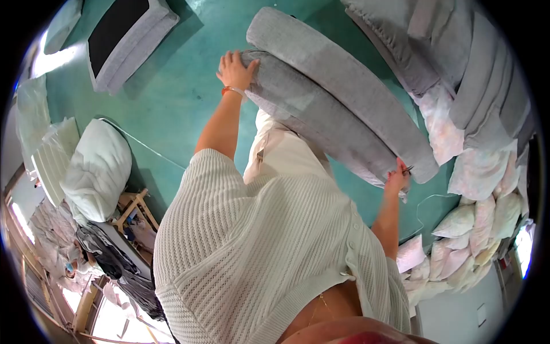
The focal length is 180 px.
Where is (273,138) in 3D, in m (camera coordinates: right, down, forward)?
(0.002, -0.122, 0.514)

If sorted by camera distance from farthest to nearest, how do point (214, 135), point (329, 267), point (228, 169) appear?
point (214, 135) → point (228, 169) → point (329, 267)

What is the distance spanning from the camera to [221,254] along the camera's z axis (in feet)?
0.400

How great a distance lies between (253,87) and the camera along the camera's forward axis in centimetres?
45.1

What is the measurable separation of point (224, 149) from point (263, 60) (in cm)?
30.9

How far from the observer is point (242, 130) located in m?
1.270

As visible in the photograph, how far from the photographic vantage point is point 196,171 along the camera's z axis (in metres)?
0.227

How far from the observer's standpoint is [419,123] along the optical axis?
3.313 ft

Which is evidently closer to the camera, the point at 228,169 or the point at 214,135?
the point at 228,169

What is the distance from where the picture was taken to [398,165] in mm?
460

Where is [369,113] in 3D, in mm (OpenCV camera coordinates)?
(284, -192, 433)

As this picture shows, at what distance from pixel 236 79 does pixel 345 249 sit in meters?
0.440

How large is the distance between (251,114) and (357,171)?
85.5 centimetres

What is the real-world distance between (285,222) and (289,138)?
382 millimetres

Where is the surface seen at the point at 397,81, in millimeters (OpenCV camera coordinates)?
(876, -690, 864)

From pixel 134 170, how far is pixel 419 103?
2756mm

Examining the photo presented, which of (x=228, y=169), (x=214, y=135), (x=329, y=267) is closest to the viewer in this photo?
(x=329, y=267)

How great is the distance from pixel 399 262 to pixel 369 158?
7.581 feet

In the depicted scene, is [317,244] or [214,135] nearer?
[317,244]

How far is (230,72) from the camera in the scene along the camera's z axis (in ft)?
1.297

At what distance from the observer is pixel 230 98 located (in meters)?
0.361

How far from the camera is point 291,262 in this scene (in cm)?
14.7
